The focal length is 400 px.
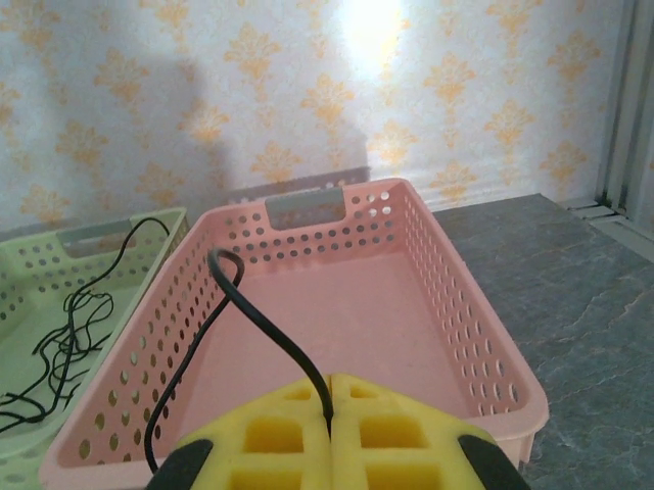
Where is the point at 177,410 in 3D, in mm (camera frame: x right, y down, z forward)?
(-106, 116, 272)

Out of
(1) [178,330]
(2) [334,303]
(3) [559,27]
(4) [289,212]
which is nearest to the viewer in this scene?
(1) [178,330]

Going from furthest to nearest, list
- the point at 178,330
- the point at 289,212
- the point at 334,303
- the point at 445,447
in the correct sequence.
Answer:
the point at 289,212 → the point at 334,303 → the point at 178,330 → the point at 445,447

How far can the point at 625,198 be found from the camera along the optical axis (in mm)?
496

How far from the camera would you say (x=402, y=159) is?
0.49 metres

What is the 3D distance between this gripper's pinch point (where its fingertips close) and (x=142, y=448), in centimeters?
19.1

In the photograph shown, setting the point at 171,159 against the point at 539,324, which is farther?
the point at 171,159

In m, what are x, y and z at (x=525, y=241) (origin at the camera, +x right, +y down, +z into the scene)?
(0.205, 0.000, 0.420)

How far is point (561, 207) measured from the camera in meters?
0.47

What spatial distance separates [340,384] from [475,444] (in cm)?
3.0

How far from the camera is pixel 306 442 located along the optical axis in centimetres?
6.3

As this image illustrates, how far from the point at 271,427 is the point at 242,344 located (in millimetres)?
277

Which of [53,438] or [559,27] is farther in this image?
[559,27]

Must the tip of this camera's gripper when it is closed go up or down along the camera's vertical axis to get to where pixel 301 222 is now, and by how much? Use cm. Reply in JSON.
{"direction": "up", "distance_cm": 5.5}

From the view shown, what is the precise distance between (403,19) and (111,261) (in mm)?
413

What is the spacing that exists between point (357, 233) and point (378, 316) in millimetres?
108

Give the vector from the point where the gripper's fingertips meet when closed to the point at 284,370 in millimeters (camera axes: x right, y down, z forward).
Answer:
(-36, 62, 210)

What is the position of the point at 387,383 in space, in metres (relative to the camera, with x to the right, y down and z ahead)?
(0.039, 0.098, 0.276)

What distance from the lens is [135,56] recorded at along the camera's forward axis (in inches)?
16.48

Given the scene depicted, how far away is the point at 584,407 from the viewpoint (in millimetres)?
239

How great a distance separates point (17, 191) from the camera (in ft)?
1.54

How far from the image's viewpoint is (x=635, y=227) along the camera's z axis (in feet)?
1.48

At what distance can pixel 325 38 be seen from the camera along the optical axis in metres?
0.42

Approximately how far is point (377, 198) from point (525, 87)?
0.23m

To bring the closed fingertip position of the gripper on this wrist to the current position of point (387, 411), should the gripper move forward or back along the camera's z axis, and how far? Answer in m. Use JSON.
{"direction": "back", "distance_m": 0.022}

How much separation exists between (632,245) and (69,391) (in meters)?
0.54

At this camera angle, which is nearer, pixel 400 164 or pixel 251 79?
pixel 251 79
